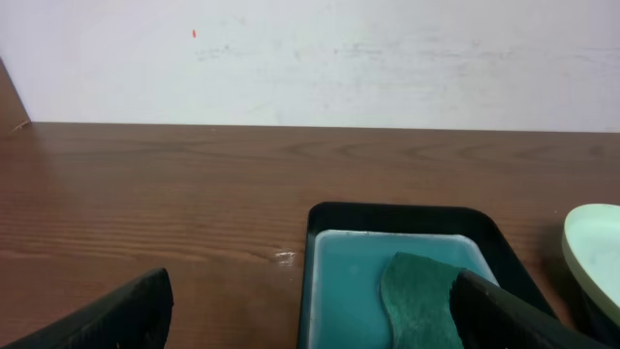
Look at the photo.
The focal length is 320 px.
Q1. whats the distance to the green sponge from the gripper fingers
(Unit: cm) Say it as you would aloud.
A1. twenty-two centimetres

